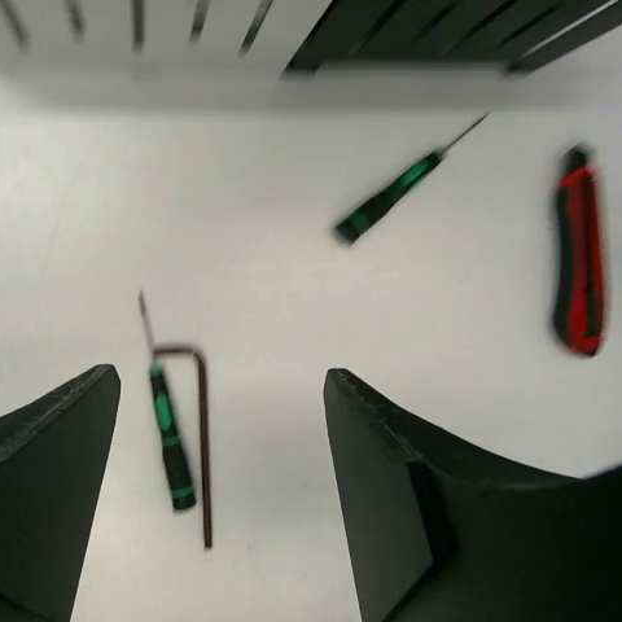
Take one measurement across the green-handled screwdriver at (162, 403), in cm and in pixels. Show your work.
Actual size ≈ 14.6 cm
Opposite edges: (140, 293), (185, 509)
Size in pixels = sqrt((185 - 140)^2 + (509 - 293)^2) = 221 px
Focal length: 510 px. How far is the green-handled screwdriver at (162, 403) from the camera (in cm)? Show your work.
Depth = focal length * actual size / size in pixels = 510 * 14.6 / 221 = 33.7 cm
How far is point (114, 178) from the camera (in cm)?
32.5
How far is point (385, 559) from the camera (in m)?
0.091
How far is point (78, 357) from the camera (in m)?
0.329
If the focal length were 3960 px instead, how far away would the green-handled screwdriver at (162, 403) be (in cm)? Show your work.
Depth = focal length * actual size / size in pixels = 3960 * 14.6 / 221 = 261.6 cm
